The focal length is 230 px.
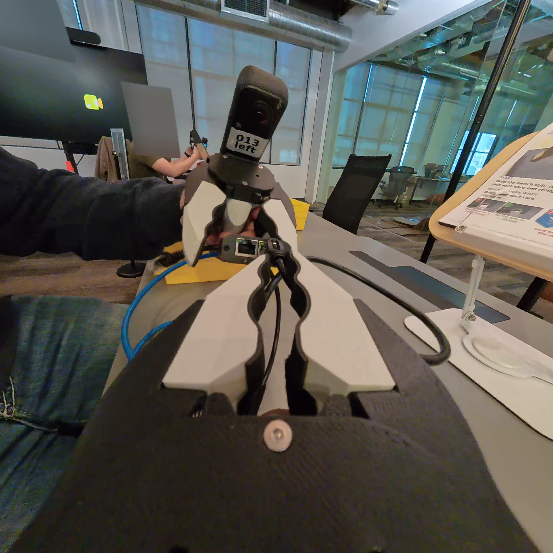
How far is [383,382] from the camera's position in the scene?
6.5 centimetres

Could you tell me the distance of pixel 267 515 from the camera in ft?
0.130

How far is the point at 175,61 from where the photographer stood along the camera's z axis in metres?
3.866

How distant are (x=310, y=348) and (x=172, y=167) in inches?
83.28

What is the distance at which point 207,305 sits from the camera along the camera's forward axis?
9.1 centimetres

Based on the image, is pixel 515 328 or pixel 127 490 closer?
pixel 127 490

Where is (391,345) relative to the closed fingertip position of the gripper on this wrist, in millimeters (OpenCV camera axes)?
(37, 37, -77)

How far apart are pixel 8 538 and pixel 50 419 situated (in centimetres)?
11.9

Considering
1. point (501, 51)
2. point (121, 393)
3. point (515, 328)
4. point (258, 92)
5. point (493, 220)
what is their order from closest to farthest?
point (121, 393), point (258, 92), point (493, 220), point (515, 328), point (501, 51)

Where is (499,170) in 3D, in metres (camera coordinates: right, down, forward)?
(0.359, -0.170, 0.373)

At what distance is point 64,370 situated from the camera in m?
0.316

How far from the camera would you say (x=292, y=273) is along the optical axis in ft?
0.389

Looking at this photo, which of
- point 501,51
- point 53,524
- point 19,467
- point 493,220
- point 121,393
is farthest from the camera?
point 501,51

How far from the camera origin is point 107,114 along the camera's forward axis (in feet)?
9.175

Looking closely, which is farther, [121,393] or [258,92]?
[258,92]

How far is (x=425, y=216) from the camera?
470.4 centimetres

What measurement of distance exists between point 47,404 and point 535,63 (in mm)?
6008

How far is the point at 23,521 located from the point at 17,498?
0.075ft

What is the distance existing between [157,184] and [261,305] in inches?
12.29

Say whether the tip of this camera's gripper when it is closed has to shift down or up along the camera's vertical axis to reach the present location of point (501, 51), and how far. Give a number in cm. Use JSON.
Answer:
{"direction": "up", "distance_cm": 124.5}

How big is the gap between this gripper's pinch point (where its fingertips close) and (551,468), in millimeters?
343

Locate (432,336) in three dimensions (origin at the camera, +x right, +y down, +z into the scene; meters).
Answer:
(0.261, 0.100, 0.389)

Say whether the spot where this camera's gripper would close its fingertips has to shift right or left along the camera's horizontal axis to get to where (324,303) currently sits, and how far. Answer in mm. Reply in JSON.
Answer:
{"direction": "right", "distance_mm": 19}

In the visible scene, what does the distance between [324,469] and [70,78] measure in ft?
13.479

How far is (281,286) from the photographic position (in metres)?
0.507

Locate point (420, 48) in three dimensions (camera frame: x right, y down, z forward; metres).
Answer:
(2.339, -3.706, 3.771)

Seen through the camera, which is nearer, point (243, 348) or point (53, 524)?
point (53, 524)
